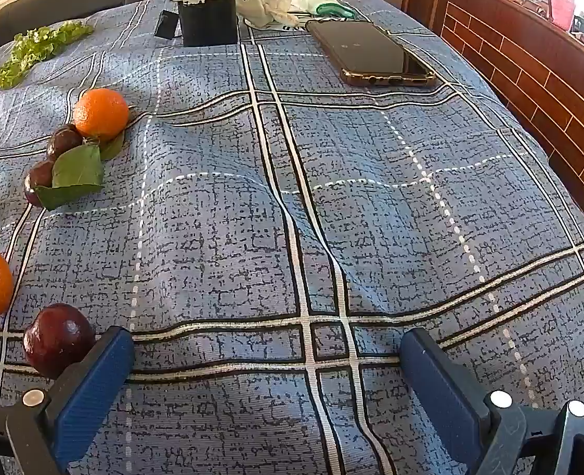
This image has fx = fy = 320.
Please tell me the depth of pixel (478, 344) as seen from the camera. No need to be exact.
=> 10 centimetres
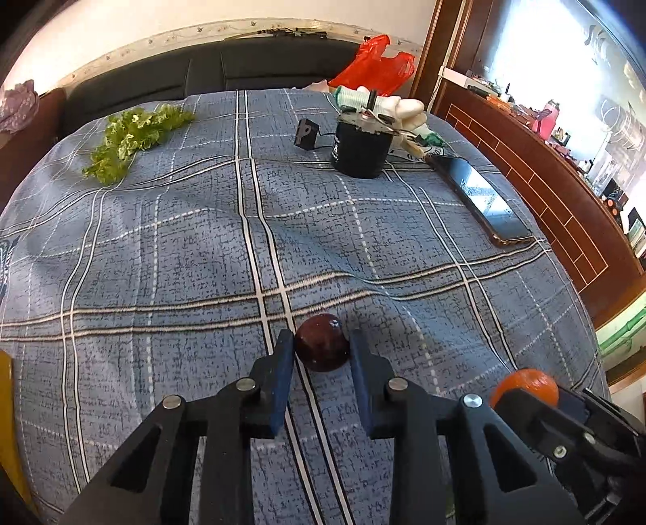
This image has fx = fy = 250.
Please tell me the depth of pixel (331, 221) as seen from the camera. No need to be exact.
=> 18 centimetres
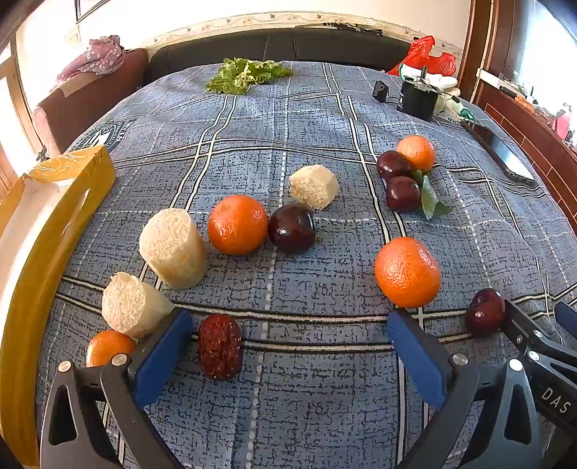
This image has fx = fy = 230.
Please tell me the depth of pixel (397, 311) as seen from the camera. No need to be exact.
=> 10 centimetres
